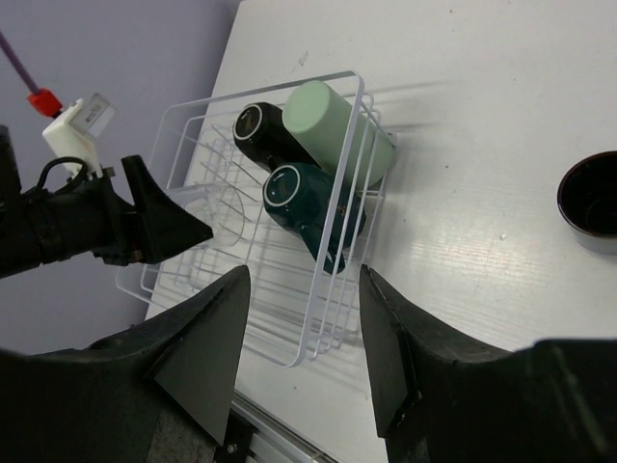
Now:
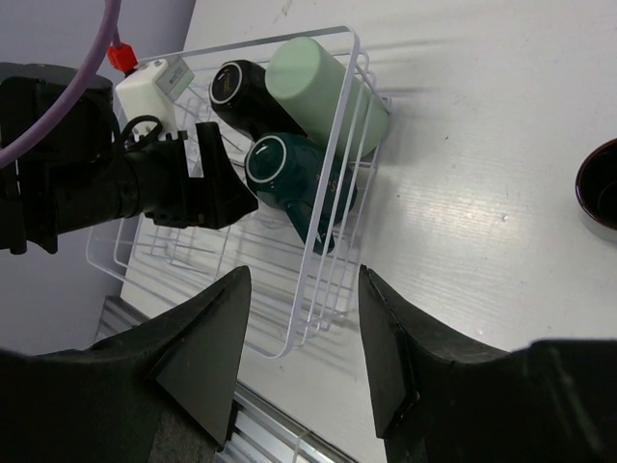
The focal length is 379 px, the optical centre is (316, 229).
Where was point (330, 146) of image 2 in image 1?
[338, 173]
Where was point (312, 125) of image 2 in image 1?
[323, 156]
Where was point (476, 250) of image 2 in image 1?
[477, 267]
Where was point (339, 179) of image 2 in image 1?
[348, 205]
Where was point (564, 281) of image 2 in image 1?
[560, 293]
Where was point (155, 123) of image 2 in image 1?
moved
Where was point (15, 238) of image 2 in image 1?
moved
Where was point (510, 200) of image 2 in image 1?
[506, 220]
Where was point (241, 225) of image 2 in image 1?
[258, 253]
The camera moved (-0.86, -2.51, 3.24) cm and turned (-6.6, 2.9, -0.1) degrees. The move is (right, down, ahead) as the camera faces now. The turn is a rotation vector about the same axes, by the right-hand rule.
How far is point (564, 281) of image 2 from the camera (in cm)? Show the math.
In image 1: (560, 293)
Lens distortion: small
Without the rotation = (560, 293) rotated by (6.6, -2.9, 0.1) degrees = (531, 248)
Shift in x = 531 - 564 = -33 px
Pixels from centre = 531 - 316 = 215 px
Depth = (focal length × move right - pixels from centre × move ahead) / shift = (379 × (-0.86) - 215 × 3.24) / (-33) = (-325.94 - 696.6) / (-33) = -1022.54 / (-33) = 31.0 cm
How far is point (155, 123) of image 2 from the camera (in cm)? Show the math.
In image 1: it moved, so can't triangulate
Depth ≈ 33.7 cm
